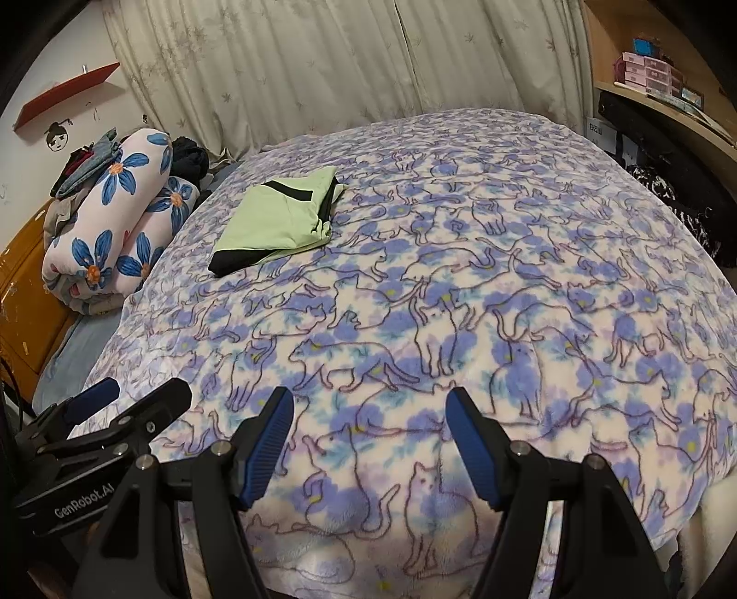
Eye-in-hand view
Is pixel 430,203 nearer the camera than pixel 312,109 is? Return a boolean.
true
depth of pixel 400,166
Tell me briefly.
64.7 cm or so.
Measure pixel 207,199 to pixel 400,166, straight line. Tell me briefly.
78.7 cm
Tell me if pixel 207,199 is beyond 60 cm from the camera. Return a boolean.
true
